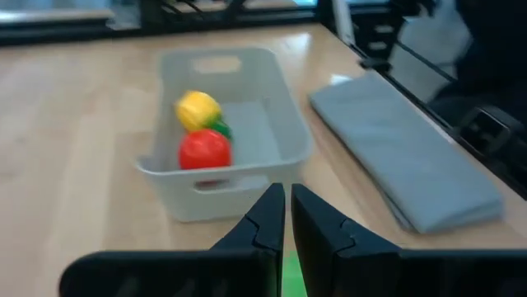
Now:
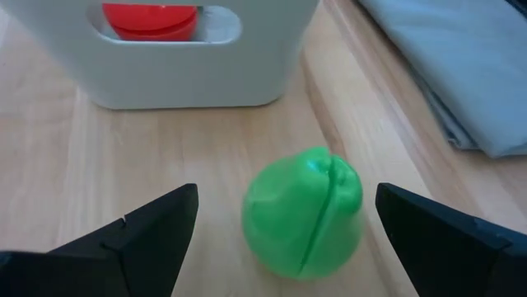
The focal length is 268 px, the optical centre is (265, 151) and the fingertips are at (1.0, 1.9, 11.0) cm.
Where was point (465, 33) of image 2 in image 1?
[402, 147]
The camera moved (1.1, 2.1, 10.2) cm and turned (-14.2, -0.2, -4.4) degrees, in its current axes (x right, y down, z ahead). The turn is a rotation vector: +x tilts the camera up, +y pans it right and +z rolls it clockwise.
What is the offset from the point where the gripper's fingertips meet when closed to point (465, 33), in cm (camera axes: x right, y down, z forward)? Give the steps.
In image 1: (402, 147)
Lens distortion: small
Corrected for the turn = (402, 147) rotated by (14.2, 0.2, 4.4) degrees = (410, 90)
Shift in y = 90 − 33 = 57 px
Pixels from centre = 90 − 151 = -61 px
Depth = (focal length × move down − pixels from centre × move ahead) / shift = (268 × 2.1 − (-61) × 10.2) / 57 = (562.8 − (-622.2)) / 57 = 1185 / 57 = 20.8 cm
Right of the camera ≈ 15.8 cm
Down from the camera ≈ -9.2 cm
Offset = (right, down, depth) − fingertips = (15.8, -9.2, 20.8) − (1.0, 1.9, 11.0) = (14.8, -11.1, 9.8) cm
Between the fingers? no
